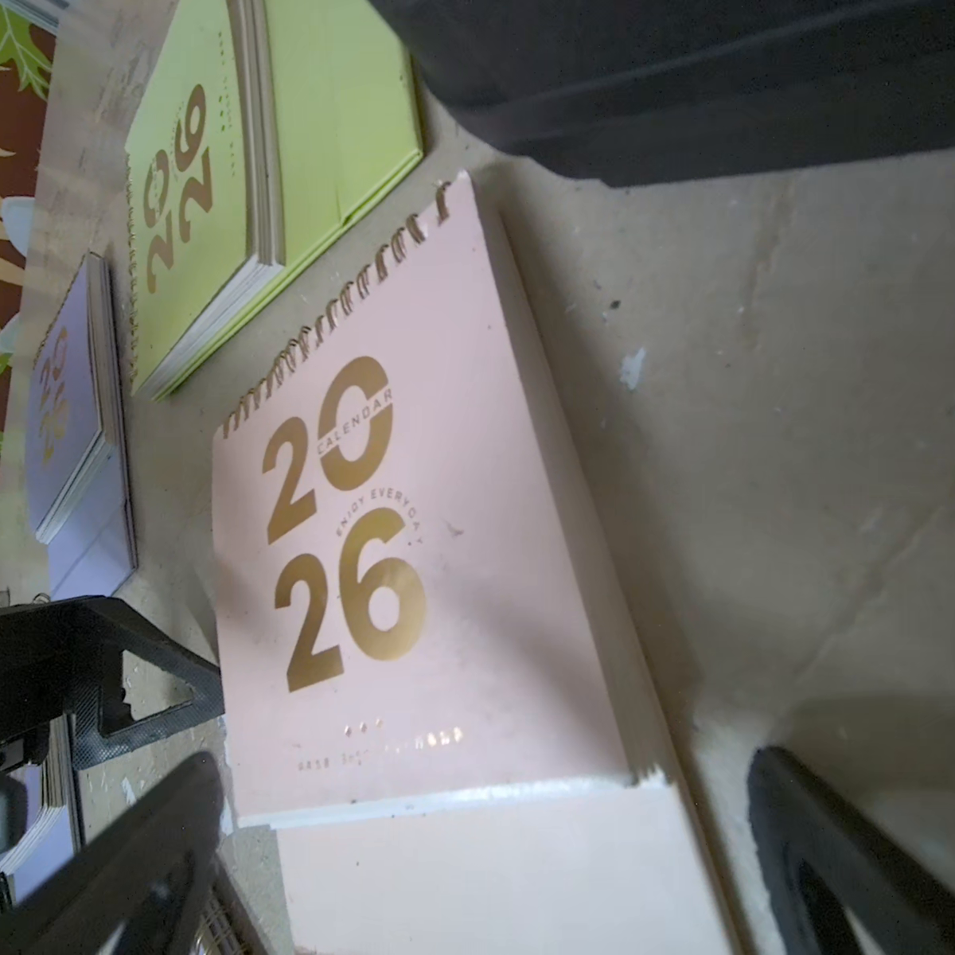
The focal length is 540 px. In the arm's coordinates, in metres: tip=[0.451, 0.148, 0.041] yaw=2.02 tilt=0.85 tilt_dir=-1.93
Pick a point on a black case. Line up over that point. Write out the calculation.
Black case: at (617, 77)
Where the gripper would land: (547, 747)
Gap right in the image ~ 0.031 m
Gap up in the image ~ 0.104 m
Image right, in the arm's axes = (cos(yaw), sin(yaw)) = (cos(2.02), sin(2.02)) = (-0.434, 0.901)
Image up, in the arm's axes = (-sin(yaw), cos(yaw)) = (-0.901, -0.434)
Move = gap right * image right + gap up * image up = 0.031 * (-0.434, 0.901) + 0.104 * (-0.901, -0.434) = (-0.107, -0.017) m
Goal = tip + move = (0.451, 0.148) + (-0.107, -0.017) = (0.344, 0.131) m
Length of the move = sqrt((-0.107)**2 + (-0.017)**2) = 0.108 m
Already lined up (within 0.02 m)? 0.108 >= 0.02, so no
